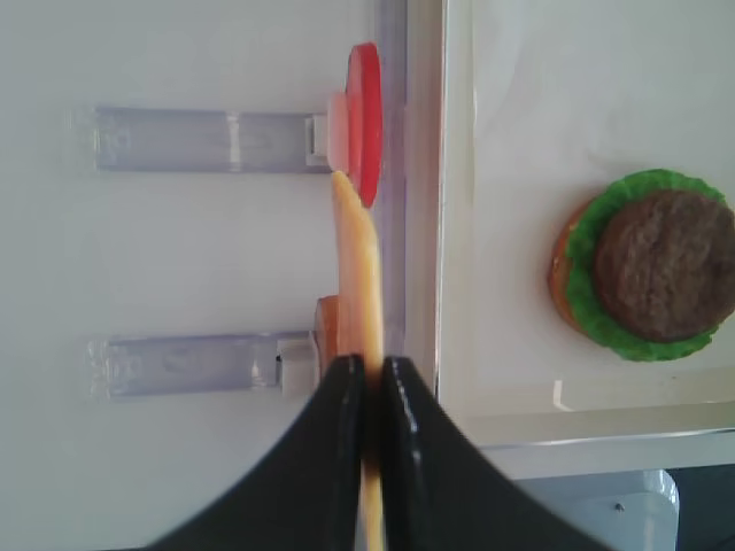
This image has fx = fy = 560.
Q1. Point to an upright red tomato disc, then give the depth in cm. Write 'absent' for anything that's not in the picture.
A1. (x=365, y=122), 25.8 cm

